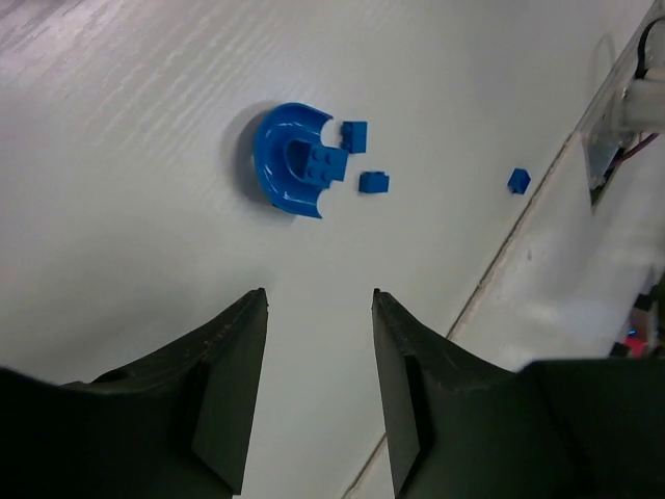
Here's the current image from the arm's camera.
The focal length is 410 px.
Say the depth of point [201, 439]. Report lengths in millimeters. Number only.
79
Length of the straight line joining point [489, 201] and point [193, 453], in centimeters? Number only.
29.5
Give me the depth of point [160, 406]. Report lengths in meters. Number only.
0.061
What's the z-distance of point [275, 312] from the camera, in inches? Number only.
8.2
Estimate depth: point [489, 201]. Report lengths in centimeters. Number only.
31.9
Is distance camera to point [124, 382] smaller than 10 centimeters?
Yes.
